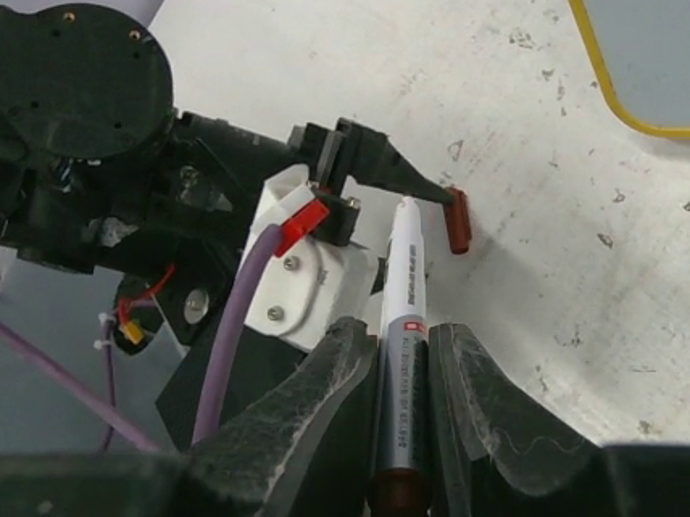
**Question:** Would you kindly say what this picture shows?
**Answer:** It shows a gripper holding a white marker above a scuffed pale surface while another black robot arm holds a small reddish-brown piece close to it.

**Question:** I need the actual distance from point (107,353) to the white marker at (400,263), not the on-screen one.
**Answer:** roughly 53.4 cm

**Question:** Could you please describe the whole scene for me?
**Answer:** A dark gripper in the foreground holds a white marker with printed text on it, while a second black robot arm reaches in from the left and grips a small reddish-brown piece near the marker's tip. Purple cables and a white bracket with screws are attached to that arm. Below them is a scuffed, pale surface, with part of a yellow-edged grey object in the upper right corner.

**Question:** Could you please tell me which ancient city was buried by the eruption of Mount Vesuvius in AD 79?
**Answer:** Pompeii was buried by that eruption, along with nearby towns such as Herculaneum.

